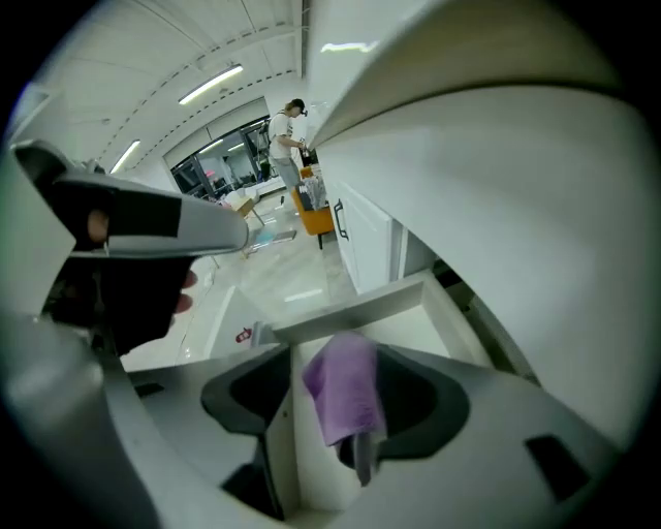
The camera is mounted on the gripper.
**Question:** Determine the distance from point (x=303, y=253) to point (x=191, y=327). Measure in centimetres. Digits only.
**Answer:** 116.6

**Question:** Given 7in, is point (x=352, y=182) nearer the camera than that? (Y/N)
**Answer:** N.

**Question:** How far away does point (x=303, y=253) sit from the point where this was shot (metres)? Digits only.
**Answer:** 1.323

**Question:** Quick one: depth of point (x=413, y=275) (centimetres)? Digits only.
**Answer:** 17.9

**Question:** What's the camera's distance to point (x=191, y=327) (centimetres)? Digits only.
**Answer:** 100.8

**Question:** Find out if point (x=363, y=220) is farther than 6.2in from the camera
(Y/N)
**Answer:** Y.

